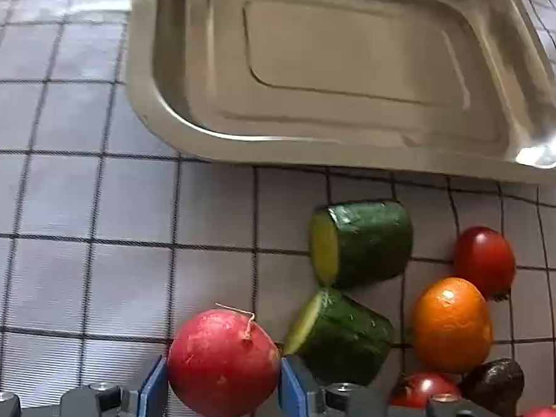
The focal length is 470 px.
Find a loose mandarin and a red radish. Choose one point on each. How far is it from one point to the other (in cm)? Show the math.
Loose mandarin: pixel (451, 323), depth: about 17.5 cm
Red radish: pixel (223, 363), depth: about 14.5 cm
Offset across the image: about 9.4 cm
Depth offset = 17.5 - 14.5 = 3.0 cm
Total distance = sqrt(offset across the image^2 + depth offset^2) = sqrt(9.4^2 + 3.0^2) = 9.9 cm
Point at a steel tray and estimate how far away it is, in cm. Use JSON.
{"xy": [153, 38], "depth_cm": 18.8}
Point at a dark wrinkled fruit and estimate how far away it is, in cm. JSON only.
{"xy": [493, 386], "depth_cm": 17.4}
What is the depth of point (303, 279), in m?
0.204
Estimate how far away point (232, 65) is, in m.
0.228
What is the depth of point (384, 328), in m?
0.172
